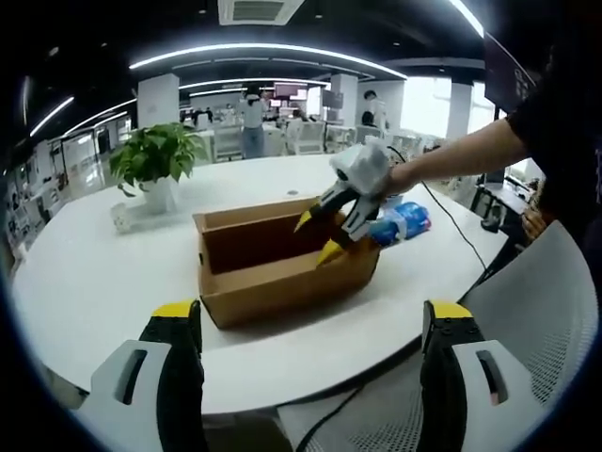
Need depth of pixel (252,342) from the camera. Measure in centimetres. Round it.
25
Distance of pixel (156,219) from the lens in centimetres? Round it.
52
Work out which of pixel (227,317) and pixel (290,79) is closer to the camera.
pixel (227,317)
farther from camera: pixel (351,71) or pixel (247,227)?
pixel (351,71)
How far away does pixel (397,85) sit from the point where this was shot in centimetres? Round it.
488
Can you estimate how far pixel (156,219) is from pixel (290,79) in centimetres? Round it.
690
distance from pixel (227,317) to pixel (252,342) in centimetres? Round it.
5
